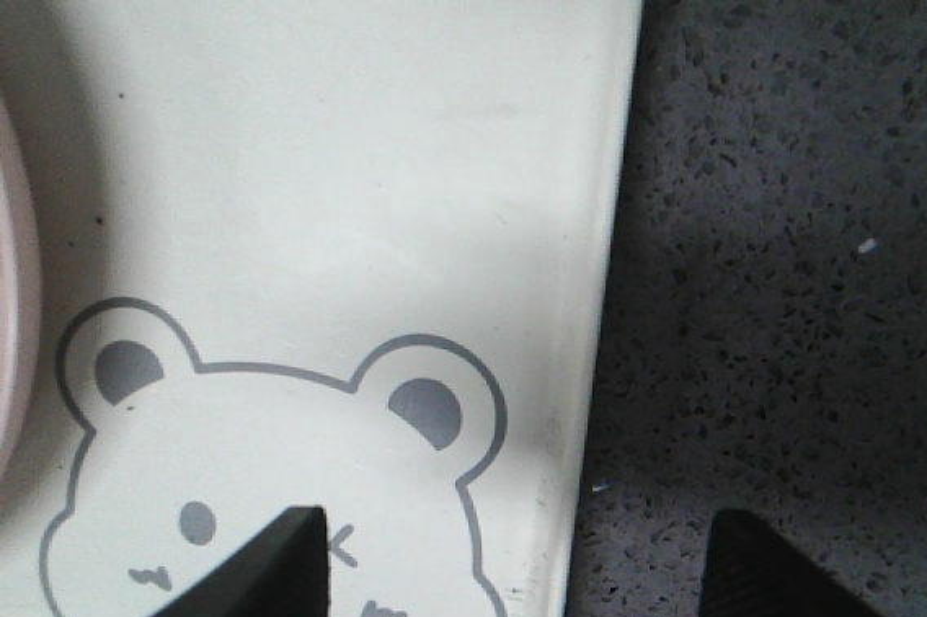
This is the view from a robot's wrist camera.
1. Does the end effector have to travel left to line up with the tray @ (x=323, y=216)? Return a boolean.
True
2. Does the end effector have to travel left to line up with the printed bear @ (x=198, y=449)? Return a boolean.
True
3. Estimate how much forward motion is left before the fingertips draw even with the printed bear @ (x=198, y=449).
Approximately 6.5 cm.
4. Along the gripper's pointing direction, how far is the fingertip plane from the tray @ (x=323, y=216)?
Approximately 6.6 cm.
